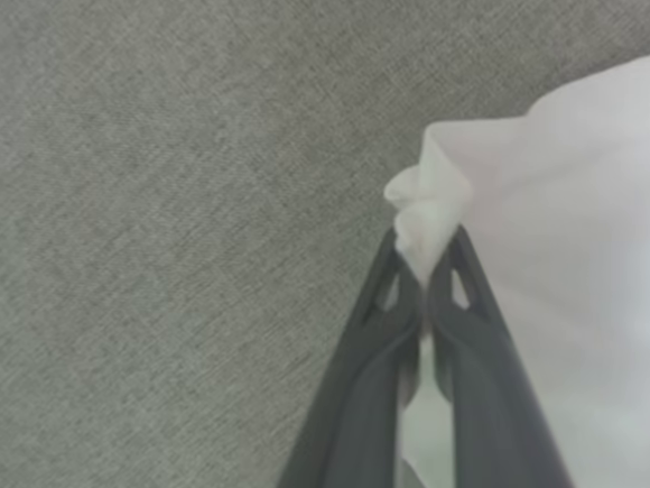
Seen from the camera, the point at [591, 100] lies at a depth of 4.6 inches.
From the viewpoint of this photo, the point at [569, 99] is 4.7 inches away.
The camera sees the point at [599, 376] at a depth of 5.2 inches.
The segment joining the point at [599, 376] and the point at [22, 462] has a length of 6.2 inches.
